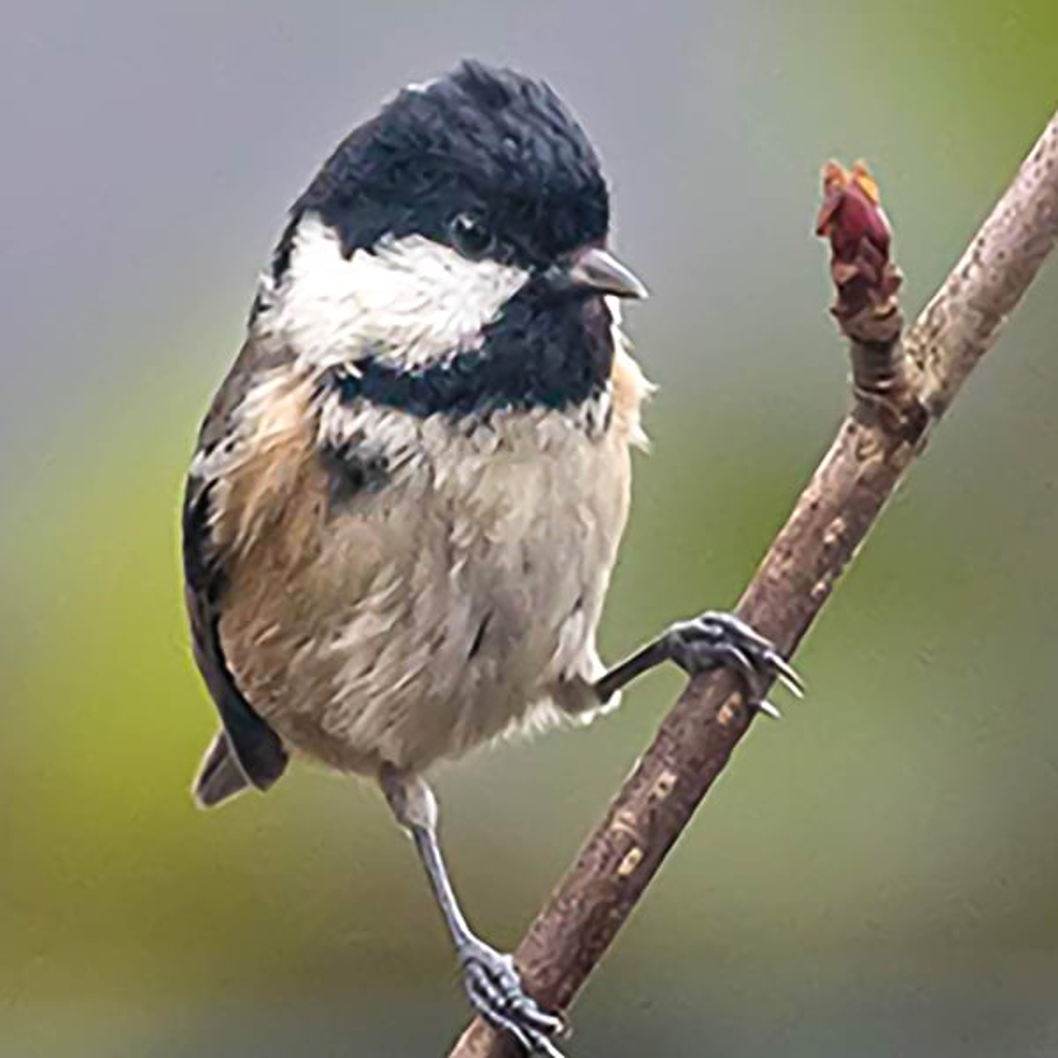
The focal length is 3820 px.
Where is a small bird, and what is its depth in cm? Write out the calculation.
Pixel: (431, 471)
Edge pixels: (466, 62), (473, 1000)
Size in pixels = sqrt((473 - 466)^2 + (1000 - 62)^2) = 938 px
Real size ≈ 8.6 cm
Distance = focal length * real size / size in pixels = 3820 * 8.6 / 938 = 35.0 cm
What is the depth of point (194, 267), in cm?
42.9
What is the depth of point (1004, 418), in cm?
43.0
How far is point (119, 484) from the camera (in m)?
0.422
